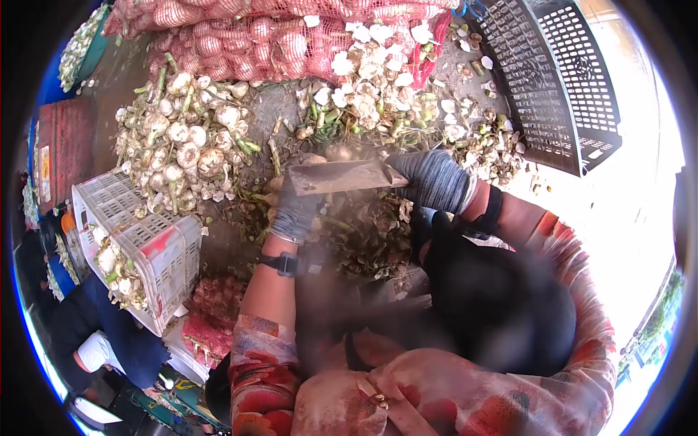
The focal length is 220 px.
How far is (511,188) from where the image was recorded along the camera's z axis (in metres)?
0.486

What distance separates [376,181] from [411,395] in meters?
0.258

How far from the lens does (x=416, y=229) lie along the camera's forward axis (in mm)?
489

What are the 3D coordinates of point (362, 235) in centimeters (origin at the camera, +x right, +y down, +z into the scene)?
(2.6, 2.9, 50.6)

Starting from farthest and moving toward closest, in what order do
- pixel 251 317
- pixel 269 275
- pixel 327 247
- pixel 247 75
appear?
pixel 327 247 → pixel 247 75 → pixel 269 275 → pixel 251 317

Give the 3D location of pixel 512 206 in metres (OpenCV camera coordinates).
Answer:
(0.223, -0.021, 0.249)

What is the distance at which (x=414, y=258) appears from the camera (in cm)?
51.2

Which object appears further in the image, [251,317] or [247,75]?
[247,75]

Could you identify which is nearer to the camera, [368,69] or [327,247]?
[368,69]

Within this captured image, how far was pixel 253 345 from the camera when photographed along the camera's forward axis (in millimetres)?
253

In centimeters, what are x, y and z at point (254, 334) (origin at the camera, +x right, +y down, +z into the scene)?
(-13.2, 15.4, 25.8)

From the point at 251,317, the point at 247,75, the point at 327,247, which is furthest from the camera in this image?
the point at 327,247

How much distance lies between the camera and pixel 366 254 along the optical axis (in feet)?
1.770

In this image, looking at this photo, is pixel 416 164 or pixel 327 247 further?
pixel 327 247

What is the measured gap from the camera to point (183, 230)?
48.9cm

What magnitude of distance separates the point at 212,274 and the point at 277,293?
50.3 cm

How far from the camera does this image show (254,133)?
0.476 m

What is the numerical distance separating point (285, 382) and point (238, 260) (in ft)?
1.526

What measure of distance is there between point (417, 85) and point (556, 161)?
355mm

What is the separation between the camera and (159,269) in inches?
15.48

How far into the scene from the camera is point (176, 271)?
1.616 ft

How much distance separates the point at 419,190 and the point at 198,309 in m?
0.778

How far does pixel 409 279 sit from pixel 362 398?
0.476 meters
